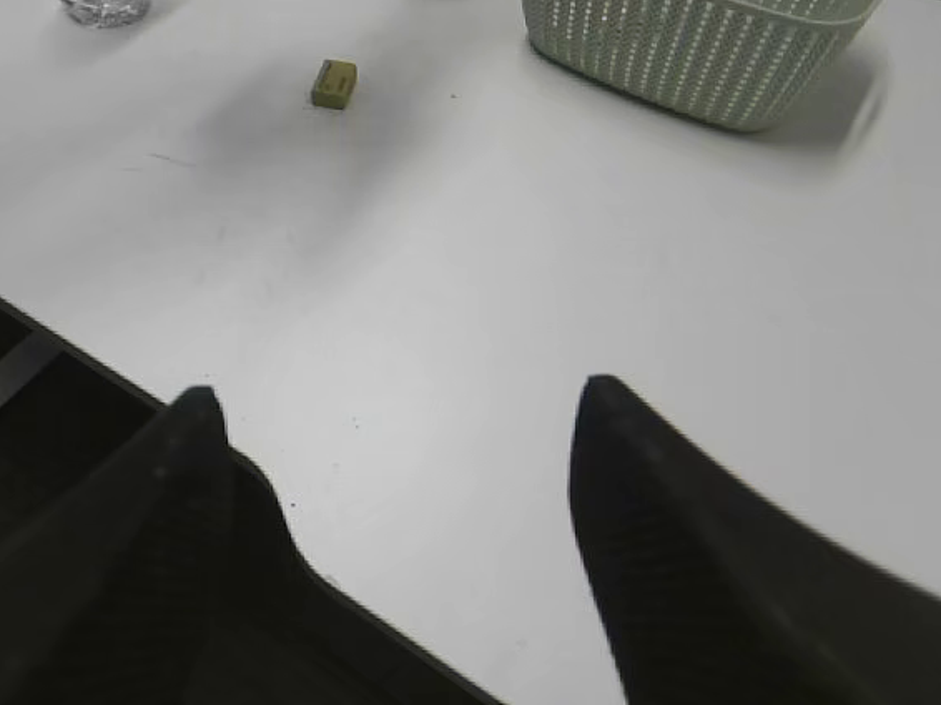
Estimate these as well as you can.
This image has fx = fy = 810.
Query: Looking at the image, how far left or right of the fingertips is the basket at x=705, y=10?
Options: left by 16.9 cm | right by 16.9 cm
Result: right by 16.9 cm
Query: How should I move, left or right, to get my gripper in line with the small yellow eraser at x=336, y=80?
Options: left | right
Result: left
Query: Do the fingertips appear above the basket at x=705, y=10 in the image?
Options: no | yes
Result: no
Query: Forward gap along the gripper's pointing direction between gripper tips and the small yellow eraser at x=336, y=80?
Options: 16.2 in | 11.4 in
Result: 16.2 in
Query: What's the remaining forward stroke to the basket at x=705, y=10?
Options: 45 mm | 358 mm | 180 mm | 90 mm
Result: 358 mm
